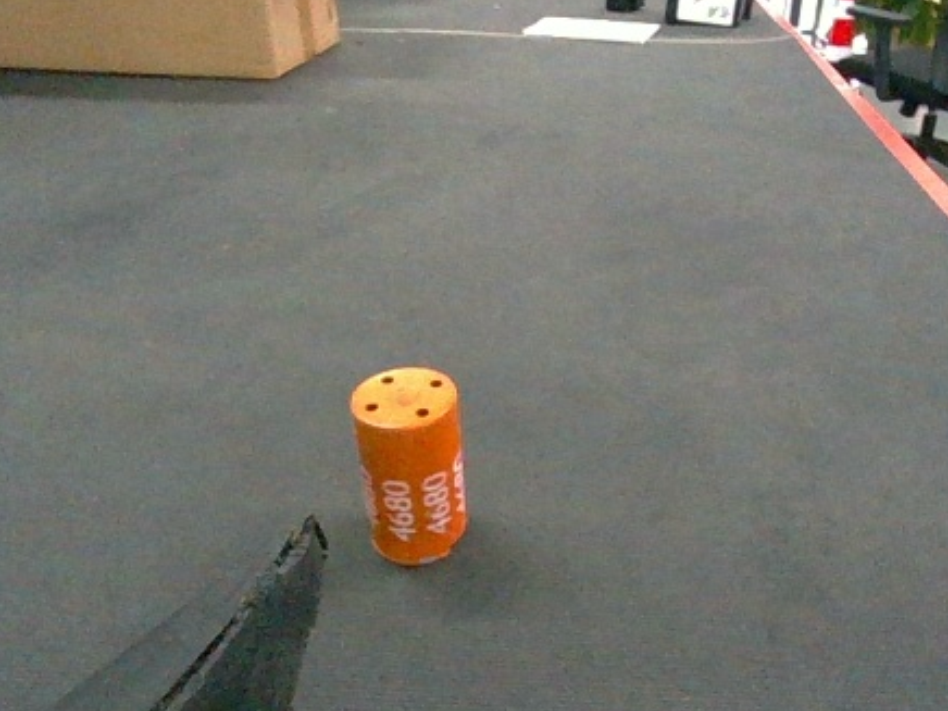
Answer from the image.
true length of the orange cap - 0.089 m
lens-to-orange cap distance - 0.360 m
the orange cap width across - 0.043 m
